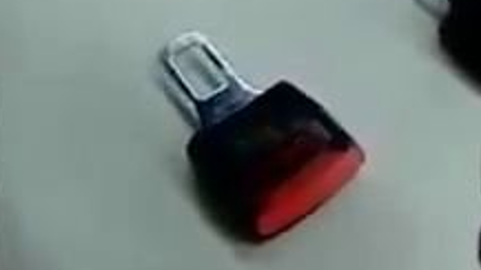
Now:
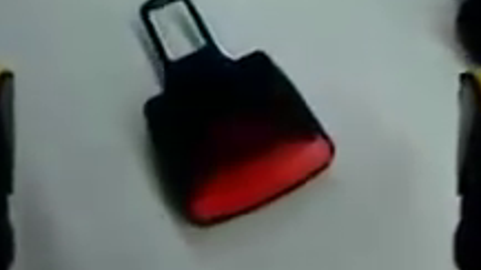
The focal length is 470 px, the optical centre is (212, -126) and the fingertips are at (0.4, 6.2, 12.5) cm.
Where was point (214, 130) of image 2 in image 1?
[260, 153]
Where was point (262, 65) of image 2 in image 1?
[288, 93]
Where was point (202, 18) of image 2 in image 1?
[219, 58]
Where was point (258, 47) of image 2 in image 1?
[280, 78]
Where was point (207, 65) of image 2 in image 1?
[234, 100]
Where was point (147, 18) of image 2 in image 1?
[167, 63]
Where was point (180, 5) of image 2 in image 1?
[197, 48]
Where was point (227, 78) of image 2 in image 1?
[258, 109]
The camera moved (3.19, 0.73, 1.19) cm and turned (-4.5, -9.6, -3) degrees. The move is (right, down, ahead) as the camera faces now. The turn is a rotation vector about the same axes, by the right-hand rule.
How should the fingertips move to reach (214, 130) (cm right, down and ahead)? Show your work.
In image 1: (260, 153)
Lens distortion: large, but it mostly cancels out here
With the camera's turn undone = (260, 153) rotated by (4.5, 9.6, 3) degrees = (324, 116)
Disparity in x = 324 - 214 = 110 px
Pixels from centre = 324 - 212 = 112 px
Depth = (focal length * move right - pixels from centre * move ahead) / disparity = (470 * 3.19 - 112 * 1.19) / 110 = (1499.3 - 133.28) / 110 = 1366.02 / 110 = 12.4 cm
Right of the camera: about 0.1 cm
Down from the camera: about 7.5 cm
Offset = (right, down, depth) - fingertips = (0.1, 7.5, 12.4) - (0.4, 6.2, 12.5) = (-0.3, 1.3, -0.1) cm
Would closing now pinch that exact spot? maybe
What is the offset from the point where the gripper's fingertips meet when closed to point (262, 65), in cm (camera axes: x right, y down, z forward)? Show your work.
In image 1: (288, 93)
Lens distortion: large, but it mostly cancels out here
With the camera's turn undone = (288, 93) rotated by (4.5, 9.6, 3) degrees = (357, 63)
Disparity in x = 357 - 262 = 95 px
Pixels from centre = 357 - 212 = 145 px
Depth = (focal length * move right - pixels from centre * move ahead) / disparity = (470 * 3.19 - 145 * 1.19) / 95 = (1499.3 - 172.55) / 95 = 1326.75 / 95 = 14.0 cm
Right of the camera: about 1.6 cm
Down from the camera: about 6.1 cm
Offset = (right, down, depth) - fingertips = (1.6, 6.1, 14.0) - (0.4, 6.2, 12.5) = (1.2, -0.1, 1.5) cm
Would closing now pinch that exact spot? maybe
